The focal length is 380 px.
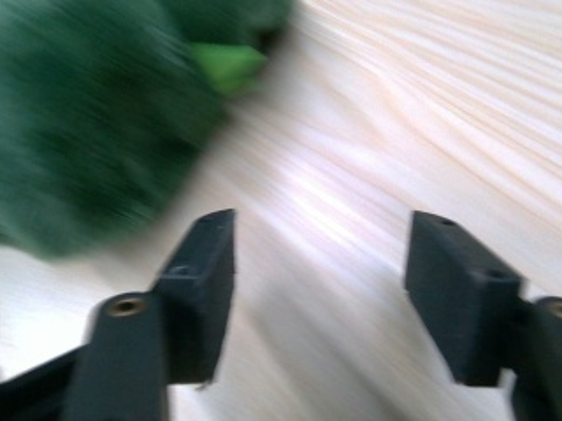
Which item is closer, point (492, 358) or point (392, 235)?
point (492, 358)

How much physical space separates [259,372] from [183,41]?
4.22 inches

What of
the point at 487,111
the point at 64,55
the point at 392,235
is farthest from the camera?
the point at 487,111

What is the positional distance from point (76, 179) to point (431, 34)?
0.154 meters

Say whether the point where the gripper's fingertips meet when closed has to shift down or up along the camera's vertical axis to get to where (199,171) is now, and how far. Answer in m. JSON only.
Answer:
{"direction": "up", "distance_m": 0.021}

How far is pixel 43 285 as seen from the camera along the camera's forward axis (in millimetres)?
128

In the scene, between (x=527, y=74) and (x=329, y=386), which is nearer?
(x=329, y=386)

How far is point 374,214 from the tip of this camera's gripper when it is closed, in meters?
0.027

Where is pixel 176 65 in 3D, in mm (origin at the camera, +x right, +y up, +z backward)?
(-33, 46, -121)

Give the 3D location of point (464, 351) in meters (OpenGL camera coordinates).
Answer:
(0.034, -0.026, -0.070)

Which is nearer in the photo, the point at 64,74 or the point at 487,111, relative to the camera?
the point at 64,74

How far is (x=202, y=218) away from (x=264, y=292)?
3.7 centimetres

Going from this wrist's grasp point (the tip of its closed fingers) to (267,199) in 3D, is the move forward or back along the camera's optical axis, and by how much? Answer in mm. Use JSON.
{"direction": "forward", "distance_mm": 23}

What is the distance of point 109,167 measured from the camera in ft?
0.389

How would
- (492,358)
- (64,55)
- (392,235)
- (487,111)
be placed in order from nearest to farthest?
1. (492,358)
2. (64,55)
3. (392,235)
4. (487,111)

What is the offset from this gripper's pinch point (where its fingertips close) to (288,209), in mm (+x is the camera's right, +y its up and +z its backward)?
(-7, 7, -20)

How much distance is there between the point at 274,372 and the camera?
10.7 cm

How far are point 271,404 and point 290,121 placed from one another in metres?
0.100

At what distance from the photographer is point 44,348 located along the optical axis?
0.117 meters

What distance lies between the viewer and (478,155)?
0.444 feet

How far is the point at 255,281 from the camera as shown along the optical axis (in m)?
0.121

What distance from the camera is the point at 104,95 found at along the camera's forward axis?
4.36 inches

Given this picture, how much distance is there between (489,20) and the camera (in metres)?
0.168

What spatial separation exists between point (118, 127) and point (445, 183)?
109 mm

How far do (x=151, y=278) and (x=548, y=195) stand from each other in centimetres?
13.4

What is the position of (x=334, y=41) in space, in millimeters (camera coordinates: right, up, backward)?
(24, 76, -171)

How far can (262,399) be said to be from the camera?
0.105 m
